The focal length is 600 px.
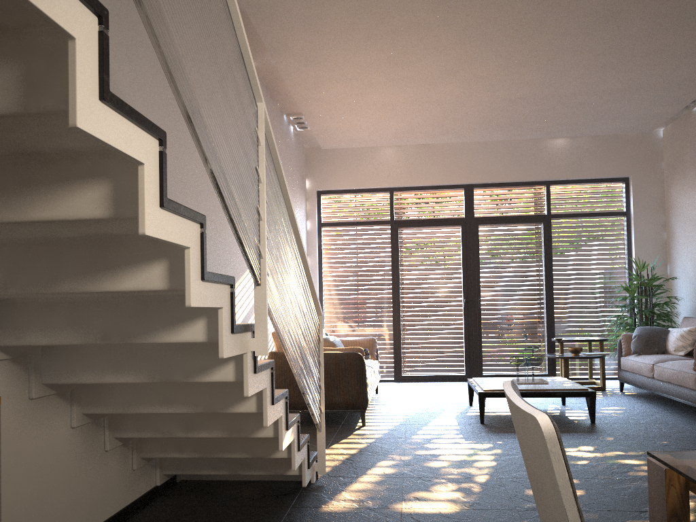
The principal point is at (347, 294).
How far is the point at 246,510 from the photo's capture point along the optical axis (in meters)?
3.25

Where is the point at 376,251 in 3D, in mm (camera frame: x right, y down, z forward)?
(437, -640, 9100)

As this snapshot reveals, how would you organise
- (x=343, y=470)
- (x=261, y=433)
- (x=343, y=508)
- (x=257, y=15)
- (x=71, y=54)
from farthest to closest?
(x=257, y=15), (x=343, y=470), (x=343, y=508), (x=261, y=433), (x=71, y=54)

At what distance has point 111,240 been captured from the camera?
5.92ft

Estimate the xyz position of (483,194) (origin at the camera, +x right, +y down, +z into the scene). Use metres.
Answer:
(2.02, -1.49, 8.96)

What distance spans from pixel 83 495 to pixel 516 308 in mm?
7162

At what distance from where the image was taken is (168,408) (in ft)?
8.80

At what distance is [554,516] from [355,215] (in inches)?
333

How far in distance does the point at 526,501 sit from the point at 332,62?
14.0 ft

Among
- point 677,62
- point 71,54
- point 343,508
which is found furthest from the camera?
point 677,62

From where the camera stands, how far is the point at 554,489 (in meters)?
0.77

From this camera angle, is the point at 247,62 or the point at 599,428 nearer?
the point at 247,62

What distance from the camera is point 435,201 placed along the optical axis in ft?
29.6

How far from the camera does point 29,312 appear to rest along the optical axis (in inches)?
84.3

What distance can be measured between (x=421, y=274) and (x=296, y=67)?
4069mm

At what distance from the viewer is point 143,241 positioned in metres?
1.79

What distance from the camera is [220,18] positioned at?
1887 mm

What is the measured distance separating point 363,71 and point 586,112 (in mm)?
3083

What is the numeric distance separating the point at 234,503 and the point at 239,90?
2291 mm

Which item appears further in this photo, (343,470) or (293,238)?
(343,470)

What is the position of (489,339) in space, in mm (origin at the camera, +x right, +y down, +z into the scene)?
(2083, 670, 8891)

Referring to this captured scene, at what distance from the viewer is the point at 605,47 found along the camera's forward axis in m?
5.51

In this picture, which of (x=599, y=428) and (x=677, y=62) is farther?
(x=677, y=62)
